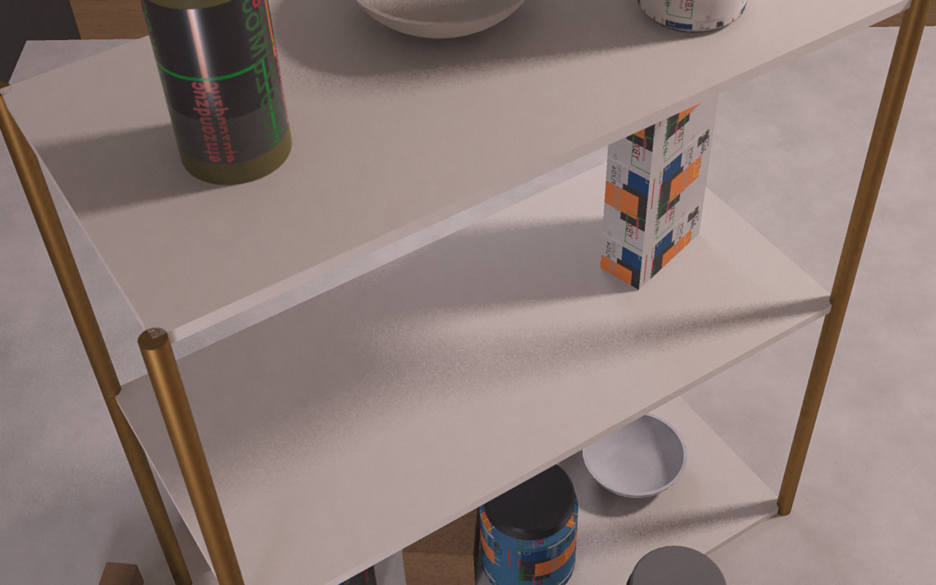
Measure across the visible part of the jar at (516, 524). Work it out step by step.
True span ≈ 8.3 cm
Edge pixels: (480, 524), (577, 524)
Apparent span = 577 - 480 = 97 px
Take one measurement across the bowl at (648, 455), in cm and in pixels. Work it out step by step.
True span ≈ 9.0 cm
Edge pixels: (599, 483), (681, 437)
Apparent span = √((681 - 599)² + (483 - 437)²) = 94 px
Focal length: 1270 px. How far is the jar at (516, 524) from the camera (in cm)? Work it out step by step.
Distance = focal length · true span / apparent span = 1270 · 8.3 / 97 = 108.7 cm
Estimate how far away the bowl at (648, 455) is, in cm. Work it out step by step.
Distance = focal length · true span / apparent span = 1270 · 9.0 / 94 = 121.6 cm
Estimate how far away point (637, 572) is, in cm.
104.7
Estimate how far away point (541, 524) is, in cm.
105.7
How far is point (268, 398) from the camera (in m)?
0.94
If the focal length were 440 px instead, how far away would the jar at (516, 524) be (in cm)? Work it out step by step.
Distance = focal length · true span / apparent span = 440 · 8.3 / 97 = 37.6 cm
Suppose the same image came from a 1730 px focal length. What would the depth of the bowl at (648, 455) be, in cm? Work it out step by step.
Distance = focal length · true span / apparent span = 1730 · 9.0 / 94 = 165.6 cm
